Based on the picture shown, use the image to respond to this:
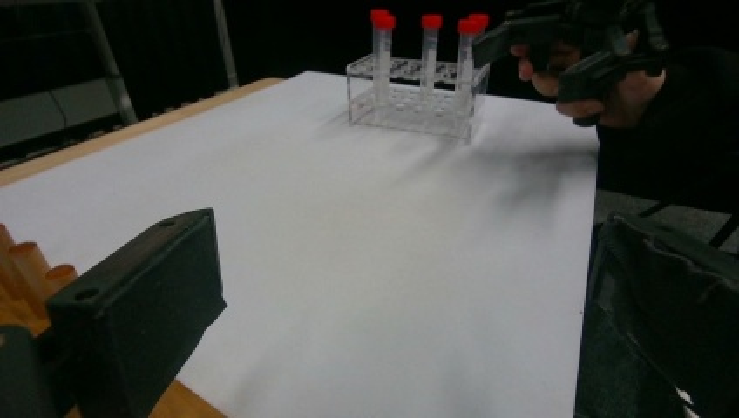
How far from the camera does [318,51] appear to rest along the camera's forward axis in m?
1.32

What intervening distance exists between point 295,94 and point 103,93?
1439mm

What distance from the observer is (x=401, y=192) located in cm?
34.5

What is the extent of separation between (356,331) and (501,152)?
0.933 ft

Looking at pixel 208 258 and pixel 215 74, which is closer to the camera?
pixel 208 258

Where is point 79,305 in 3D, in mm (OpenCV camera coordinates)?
(-43, 14, 56)

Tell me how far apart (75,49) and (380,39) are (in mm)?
1660

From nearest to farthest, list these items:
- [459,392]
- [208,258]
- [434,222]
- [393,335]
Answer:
[208,258] < [459,392] < [393,335] < [434,222]

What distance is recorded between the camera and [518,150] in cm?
41.7

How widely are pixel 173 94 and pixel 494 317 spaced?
2.50 metres

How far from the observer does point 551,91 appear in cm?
35.7

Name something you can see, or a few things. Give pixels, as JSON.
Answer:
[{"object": "glossy clear plastic rack", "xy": [410, 100]}]

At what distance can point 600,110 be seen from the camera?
1.159 feet

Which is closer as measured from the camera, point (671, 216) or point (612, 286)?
point (612, 286)

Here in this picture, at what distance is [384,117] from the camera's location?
0.47 m

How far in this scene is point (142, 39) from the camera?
2.00m

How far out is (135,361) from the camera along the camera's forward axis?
0.06 metres

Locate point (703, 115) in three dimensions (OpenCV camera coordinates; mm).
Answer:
(297, -83, 332)
